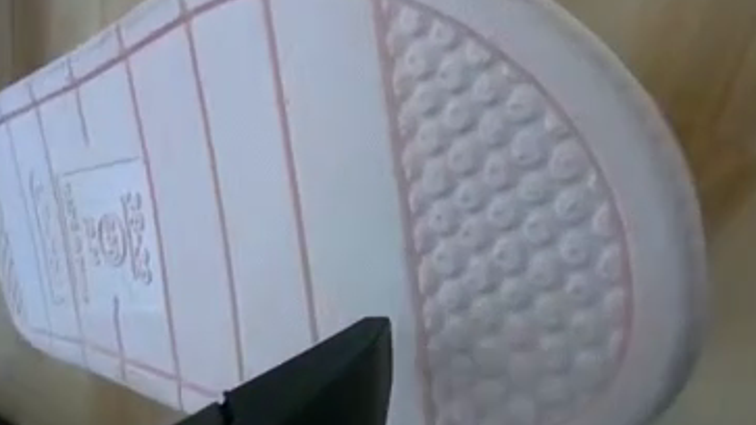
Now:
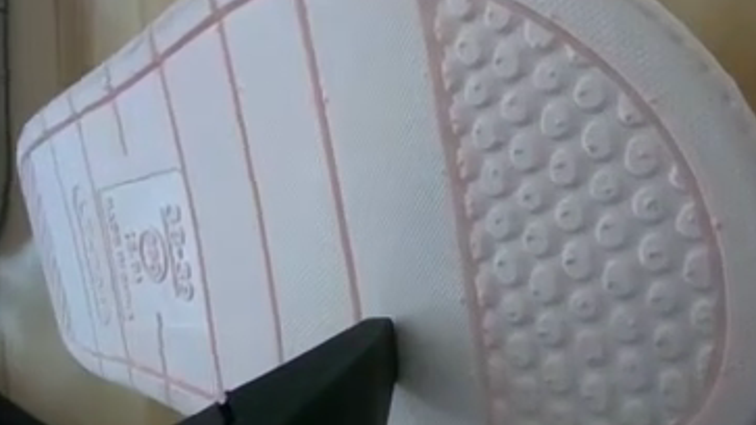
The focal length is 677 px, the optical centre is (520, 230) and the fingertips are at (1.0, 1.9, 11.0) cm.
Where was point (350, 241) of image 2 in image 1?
[304, 231]
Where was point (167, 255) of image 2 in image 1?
[126, 240]
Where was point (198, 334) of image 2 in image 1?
[156, 317]
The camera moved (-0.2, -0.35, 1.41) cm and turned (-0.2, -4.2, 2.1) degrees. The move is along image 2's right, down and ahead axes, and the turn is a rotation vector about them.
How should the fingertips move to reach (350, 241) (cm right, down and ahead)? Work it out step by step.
Same point in image 1: (304, 231)
Lens distortion: small
Corrected for the turn = (304, 231) rotated by (0.2, 4.2, -2.1) degrees = (358, 235)
Parallax in x = 358 - 350 = 8 px, too small to triangulate
Depth: about 11.2 cm
Right of the camera = (x - centre x) * depth / focal length = (350 - 520) * 11.2 / 677 = -2.8 cm
Down from the camera = (y - centre y) * depth / focal length = (241 - 230) * 11.2 / 677 = 0.2 cm
Offset = (right, down, depth) - fingertips = (-2.8, 0.2, 11.2) - (1.0, 1.9, 11.0) = (-3.8, -1.7, 0.2) cm
Is that point where the fingertips would close? maybe
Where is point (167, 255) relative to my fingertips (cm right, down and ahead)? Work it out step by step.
Same point in image 1: (126, 240)
Lens distortion: small
Corrected for the turn = (126, 240) rotated by (0.2, 4.2, -2.1) degrees = (190, 250)
Parallax in x = 190 - 167 = 23 px
Pixels from centre = 190 - 520 = -330 px
Depth = (focal length * move right - pixels from centre * move ahead) / parallax = (677 * (-0.2) - (-330) * 1.41) / 23 = (-135.4 - (-465.3)) / 23 = 329.9 / 23 = 14.3 cm
Right of the camera = (x - centre x) * depth / focal length = (167 - 520) * 14.3 / 677 = -7.5 cm
Down from the camera = (y - centre y) * depth / focal length = (255 - 230) * 14.3 / 677 = 0.5 cm
Offset = (right, down, depth) - fingertips = (-7.5, 0.5, 14.3) - (1.0, 1.9, 11.0) = (-8.5, -1.4, 3.3) cm
Is that point where the fingertips would close? no
